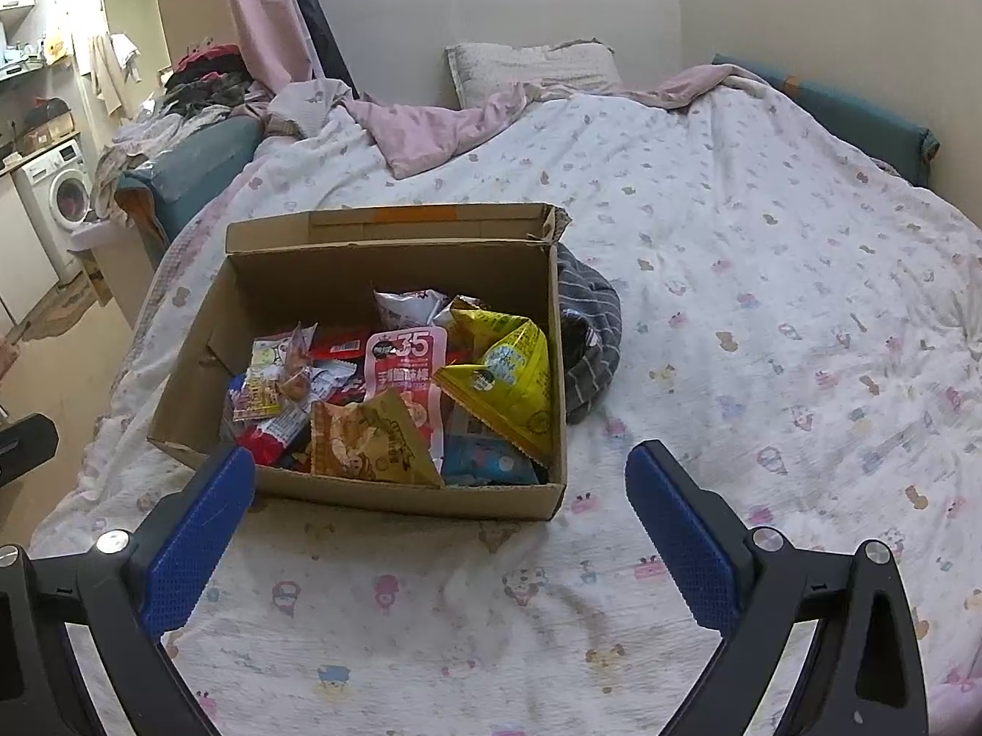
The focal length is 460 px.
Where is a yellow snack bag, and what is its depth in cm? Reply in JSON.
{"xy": [504, 390], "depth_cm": 25.9}
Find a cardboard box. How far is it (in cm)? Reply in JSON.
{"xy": [300, 267], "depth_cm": 37.8}
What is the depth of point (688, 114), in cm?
98.2
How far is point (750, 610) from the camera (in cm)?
4.7
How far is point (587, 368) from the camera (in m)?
0.34
